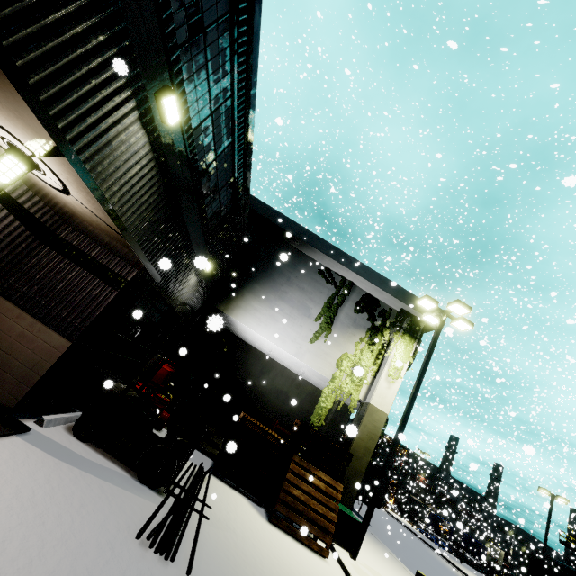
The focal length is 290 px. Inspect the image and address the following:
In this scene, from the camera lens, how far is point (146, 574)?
3746 mm

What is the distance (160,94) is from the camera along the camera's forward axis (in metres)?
4.14

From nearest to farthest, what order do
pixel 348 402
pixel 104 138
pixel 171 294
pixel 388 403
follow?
pixel 104 138, pixel 171 294, pixel 388 403, pixel 348 402

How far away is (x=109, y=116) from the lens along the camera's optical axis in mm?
3713

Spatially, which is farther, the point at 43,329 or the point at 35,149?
the point at 43,329

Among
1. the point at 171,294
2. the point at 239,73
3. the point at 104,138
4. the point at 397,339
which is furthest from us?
the point at 397,339

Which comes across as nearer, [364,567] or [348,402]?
[364,567]

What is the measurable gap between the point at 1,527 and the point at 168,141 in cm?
554

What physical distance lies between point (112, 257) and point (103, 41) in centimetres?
427

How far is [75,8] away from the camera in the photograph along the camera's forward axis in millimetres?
2770

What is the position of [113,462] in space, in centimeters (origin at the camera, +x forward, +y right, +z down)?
(603, -364, 364)

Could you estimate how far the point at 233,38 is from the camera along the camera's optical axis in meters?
5.07

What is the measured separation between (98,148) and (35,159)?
0.72 m

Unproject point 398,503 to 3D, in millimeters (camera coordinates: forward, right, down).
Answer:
(56656, 21689, 42404)

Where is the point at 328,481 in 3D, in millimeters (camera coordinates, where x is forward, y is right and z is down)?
(9500, 1351, 6398)

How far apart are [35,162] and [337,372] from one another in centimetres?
1257

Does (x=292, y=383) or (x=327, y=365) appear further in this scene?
(x=292, y=383)

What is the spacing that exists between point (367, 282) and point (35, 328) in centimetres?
1260

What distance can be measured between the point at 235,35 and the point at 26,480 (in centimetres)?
768

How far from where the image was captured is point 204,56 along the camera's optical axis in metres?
4.80

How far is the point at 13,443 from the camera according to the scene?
15.1 feet

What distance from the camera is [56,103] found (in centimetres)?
308

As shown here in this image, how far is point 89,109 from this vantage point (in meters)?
3.43
